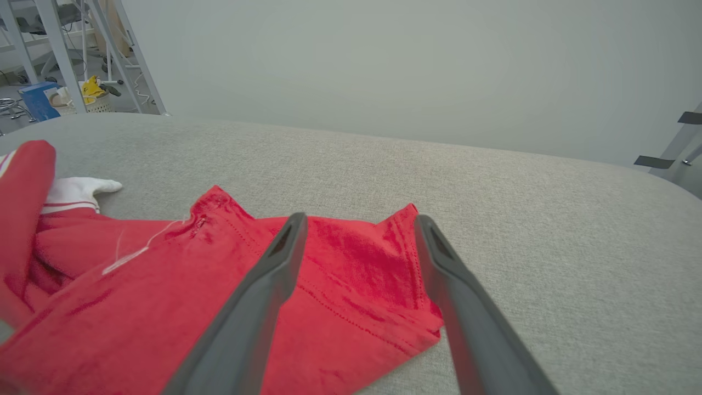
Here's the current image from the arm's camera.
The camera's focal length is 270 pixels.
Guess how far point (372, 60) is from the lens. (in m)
That's 0.524 m.

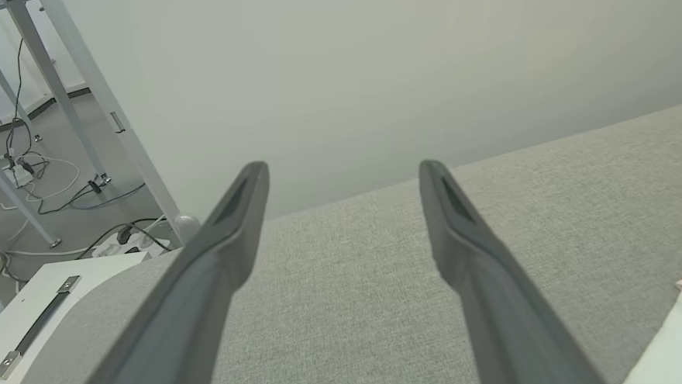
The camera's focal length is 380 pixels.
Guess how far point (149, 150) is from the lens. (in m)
That's 0.595 m.

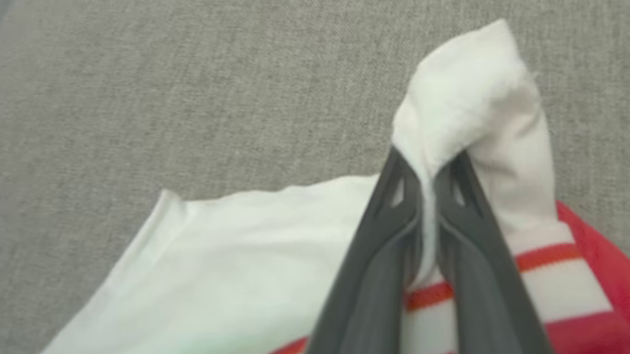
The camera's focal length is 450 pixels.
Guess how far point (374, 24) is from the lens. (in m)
That's 0.137 m.

